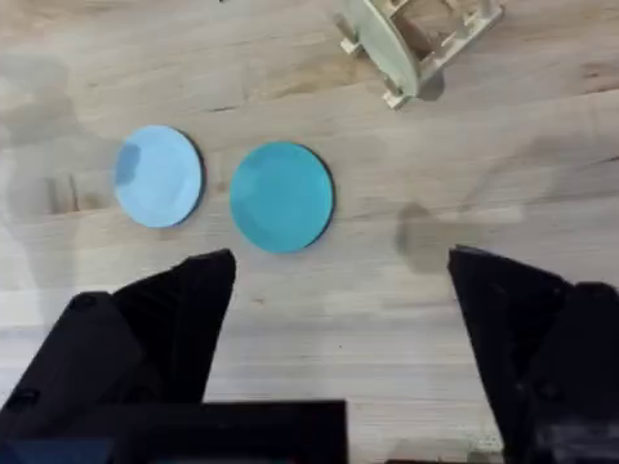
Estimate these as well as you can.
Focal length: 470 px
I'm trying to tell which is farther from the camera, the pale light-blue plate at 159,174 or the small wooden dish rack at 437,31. pale light-blue plate
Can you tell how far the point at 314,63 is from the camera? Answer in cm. 47.7
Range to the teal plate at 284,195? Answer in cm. 49.2
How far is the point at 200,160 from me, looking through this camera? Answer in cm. 53.0
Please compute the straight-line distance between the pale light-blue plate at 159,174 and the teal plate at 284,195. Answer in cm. 15.7
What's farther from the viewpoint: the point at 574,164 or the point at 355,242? point at 355,242
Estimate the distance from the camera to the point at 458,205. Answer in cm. 43.8
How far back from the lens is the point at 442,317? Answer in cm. 45.1
